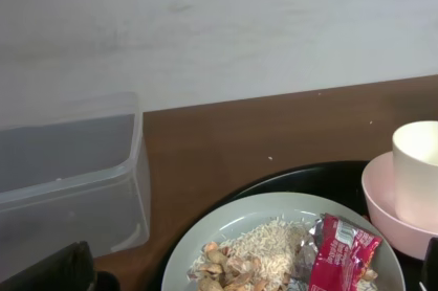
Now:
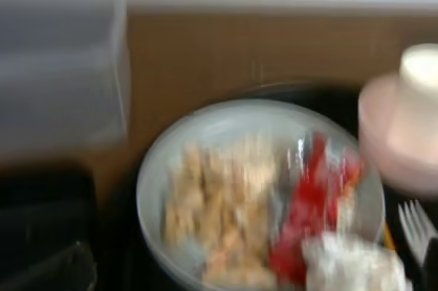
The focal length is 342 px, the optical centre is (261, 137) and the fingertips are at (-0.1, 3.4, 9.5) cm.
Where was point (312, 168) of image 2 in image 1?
[326, 252]
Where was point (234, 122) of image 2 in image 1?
[248, 216]
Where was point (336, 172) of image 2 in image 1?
[350, 254]
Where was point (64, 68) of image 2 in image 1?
[90, 185]
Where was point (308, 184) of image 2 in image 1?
[324, 270]
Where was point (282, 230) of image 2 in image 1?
out of view
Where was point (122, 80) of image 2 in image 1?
[141, 185]
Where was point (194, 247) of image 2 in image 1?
out of view
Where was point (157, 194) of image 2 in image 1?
out of view
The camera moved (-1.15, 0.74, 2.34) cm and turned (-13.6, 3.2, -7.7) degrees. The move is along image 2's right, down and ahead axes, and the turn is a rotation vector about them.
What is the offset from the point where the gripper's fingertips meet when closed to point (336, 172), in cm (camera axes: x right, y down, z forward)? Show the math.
Same point in image 1: (350, 254)
Lens distortion: small
Corrected for the turn = (350, 254) rotated by (13.6, -3.2, 7.7) degrees = (316, 177)
Parallax in x = 316 - 336 = -20 px
Pixels from centre = 316 - 261 = 55 px
Depth = (focal length * move right - pixels from centre * move ahead) / parallax = (342 * (-1.15) - 55 * 2.34) / (-20) = (-393.3 - 128.7) / (-20) = -522 / (-20) = 26.1 cm
Right of the camera = (x - centre x) * depth / focal length = (336 - 261) * 26.1 / 342 = 5.7 cm
Down from the camera = (y - centre y) * depth / focal length = (172 - 137) * 26.1 / 342 = 2.7 cm
From the fingertips = (right, down, depth) - fingertips = (5.7, 2.7, 26.1) - (-0.1, 3.4, 9.5) = (5.8, -0.7, 16.6) cm
If I closed now, would that point be between the fingertips? no
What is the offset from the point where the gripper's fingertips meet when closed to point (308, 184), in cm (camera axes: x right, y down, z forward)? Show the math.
Same point in image 1: (324, 270)
Lens distortion: small
Corrected for the turn = (324, 270) rotated by (13.6, -3.2, 7.7) degrees = (289, 188)
Parallax in x = 289 - 308 = -19 px
Pixels from centre = 289 - 261 = 28 px
Depth = (focal length * move right - pixels from centre * move ahead) / parallax = (342 * (-1.15) - 28 * 2.34) / (-19) = (-393.3 - 65.52) / (-19) = -458.82 / (-19) = 24.1 cm
Right of the camera = (x - centre x) * depth / focal length = (308 - 261) * 24.1 / 342 = 3.3 cm
Down from the camera = (y - centre y) * depth / focal length = (184 - 137) * 24.1 / 342 = 3.3 cm
From the fingertips = (right, down, depth) - fingertips = (3.3, 3.3, 24.1) - (-0.1, 3.4, 9.5) = (3.4, -0.1, 14.6) cm
If I closed now, would that point be between the fingertips? no
